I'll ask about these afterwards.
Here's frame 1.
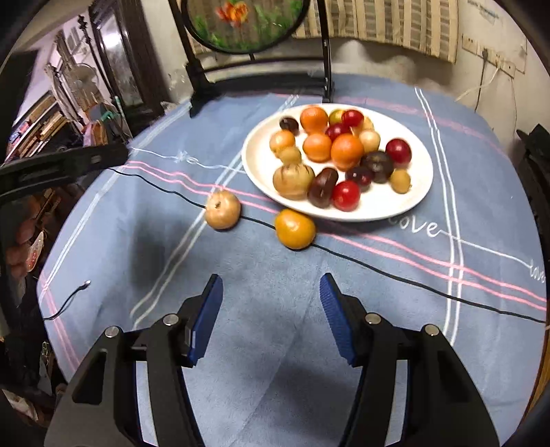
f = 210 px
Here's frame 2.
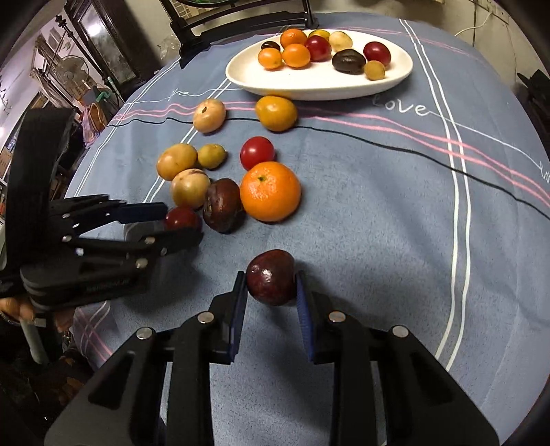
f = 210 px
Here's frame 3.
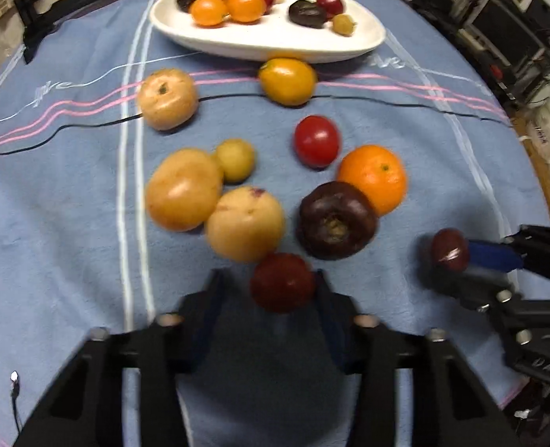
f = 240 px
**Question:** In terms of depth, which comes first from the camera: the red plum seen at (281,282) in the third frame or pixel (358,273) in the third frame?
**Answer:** The red plum seen at (281,282) in the third frame.

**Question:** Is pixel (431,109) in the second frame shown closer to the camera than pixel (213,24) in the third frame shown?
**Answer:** Yes.

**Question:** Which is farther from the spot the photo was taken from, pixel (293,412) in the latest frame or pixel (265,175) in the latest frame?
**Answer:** Pixel (265,175) in the latest frame.

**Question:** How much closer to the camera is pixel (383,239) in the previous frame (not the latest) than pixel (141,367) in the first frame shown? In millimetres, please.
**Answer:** 23 mm.

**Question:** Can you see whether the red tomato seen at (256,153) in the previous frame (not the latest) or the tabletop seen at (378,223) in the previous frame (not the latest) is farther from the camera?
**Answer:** The red tomato.

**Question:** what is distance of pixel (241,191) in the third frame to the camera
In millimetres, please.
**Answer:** 118 mm.

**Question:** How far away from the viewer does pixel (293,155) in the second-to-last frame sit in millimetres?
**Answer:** 183 mm.

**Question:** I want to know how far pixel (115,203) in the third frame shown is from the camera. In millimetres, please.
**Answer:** 129 mm.

